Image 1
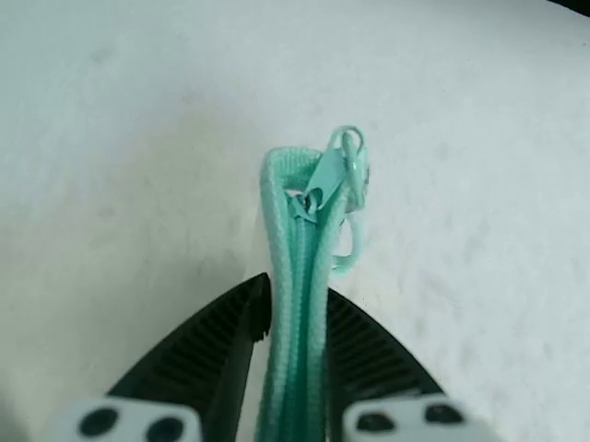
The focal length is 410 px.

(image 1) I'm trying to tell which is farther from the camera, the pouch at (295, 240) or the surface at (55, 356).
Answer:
The surface at (55, 356)
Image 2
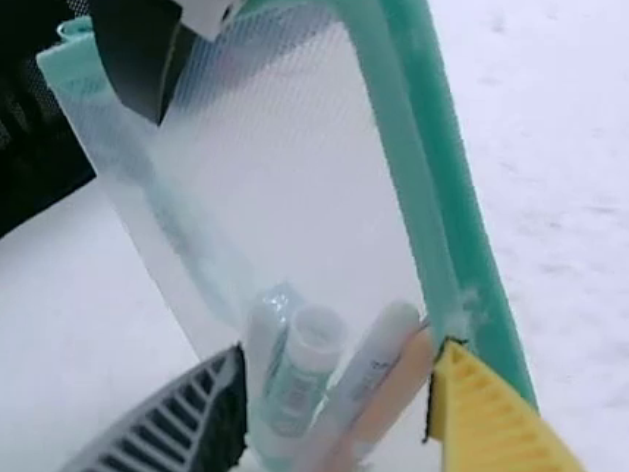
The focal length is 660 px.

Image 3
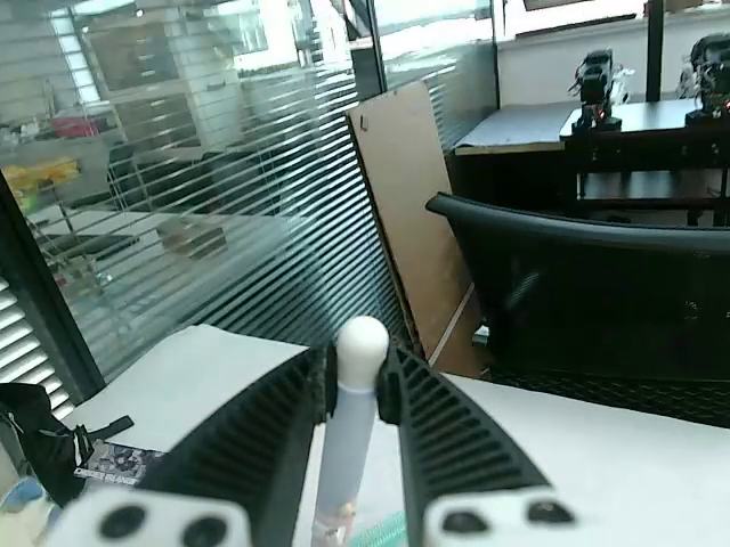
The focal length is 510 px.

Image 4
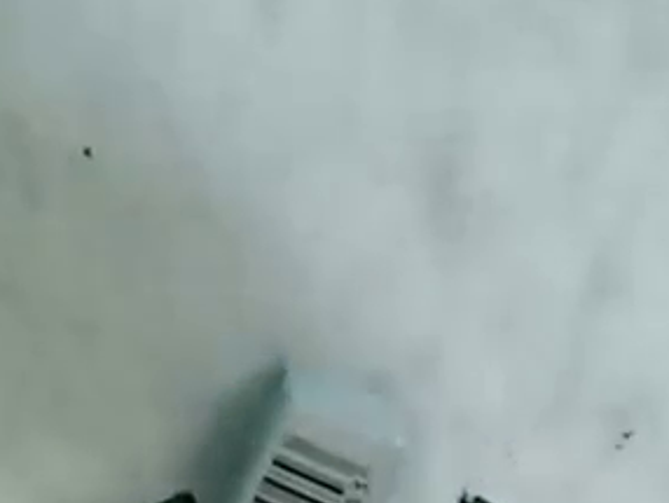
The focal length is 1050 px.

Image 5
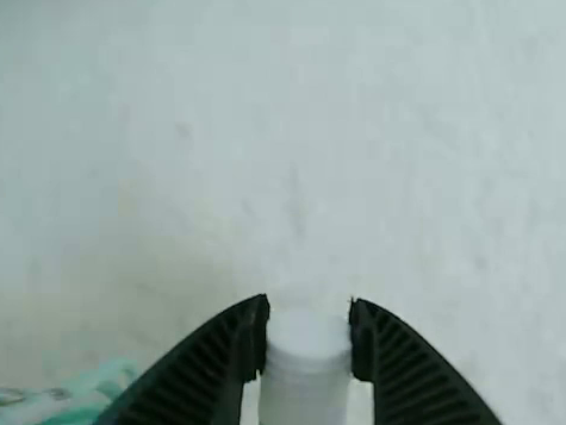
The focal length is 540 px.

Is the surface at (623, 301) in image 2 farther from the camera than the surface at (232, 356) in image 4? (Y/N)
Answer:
Y
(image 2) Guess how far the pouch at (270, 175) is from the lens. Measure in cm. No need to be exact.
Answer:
19 cm
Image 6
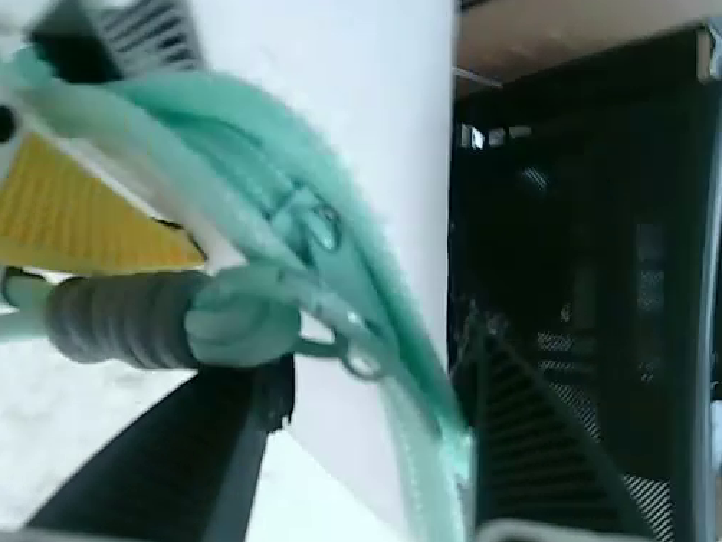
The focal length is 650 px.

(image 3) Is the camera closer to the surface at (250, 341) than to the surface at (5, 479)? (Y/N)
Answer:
N
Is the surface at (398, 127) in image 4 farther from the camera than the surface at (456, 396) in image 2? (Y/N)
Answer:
Y
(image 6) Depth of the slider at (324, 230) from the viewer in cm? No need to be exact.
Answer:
12 cm
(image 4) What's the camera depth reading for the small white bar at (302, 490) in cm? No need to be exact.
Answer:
14 cm
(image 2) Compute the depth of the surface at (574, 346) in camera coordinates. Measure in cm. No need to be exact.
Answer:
33 cm
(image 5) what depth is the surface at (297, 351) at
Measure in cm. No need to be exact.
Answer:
13 cm
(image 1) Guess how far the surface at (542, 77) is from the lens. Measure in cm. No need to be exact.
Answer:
34 cm
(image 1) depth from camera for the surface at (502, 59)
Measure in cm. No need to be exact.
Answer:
34 cm
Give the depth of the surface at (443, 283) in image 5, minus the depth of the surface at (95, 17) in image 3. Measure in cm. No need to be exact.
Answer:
-50 cm
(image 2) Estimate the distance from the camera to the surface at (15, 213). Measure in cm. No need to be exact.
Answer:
68 cm
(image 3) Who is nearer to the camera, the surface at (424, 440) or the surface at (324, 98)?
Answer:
The surface at (424, 440)
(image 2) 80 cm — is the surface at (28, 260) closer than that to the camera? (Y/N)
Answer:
Y
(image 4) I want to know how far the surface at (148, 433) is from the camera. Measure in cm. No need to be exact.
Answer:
15 cm
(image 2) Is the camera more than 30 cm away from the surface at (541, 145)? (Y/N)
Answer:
Y
